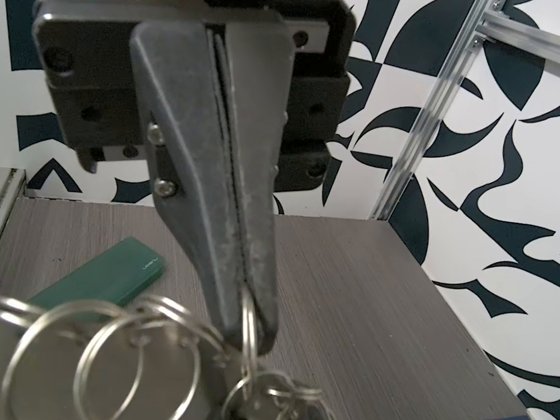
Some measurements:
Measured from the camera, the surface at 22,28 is fifty-one centimetres away.
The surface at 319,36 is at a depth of thirteen centimetres.
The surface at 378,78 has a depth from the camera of seventy-two centimetres.
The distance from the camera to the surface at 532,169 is sixty centimetres.
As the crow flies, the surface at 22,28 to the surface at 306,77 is fifty-six centimetres.
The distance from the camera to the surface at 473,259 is sixty-nine centimetres.
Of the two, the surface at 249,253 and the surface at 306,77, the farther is the surface at 306,77.
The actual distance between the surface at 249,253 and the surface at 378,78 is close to seventy-one centimetres.
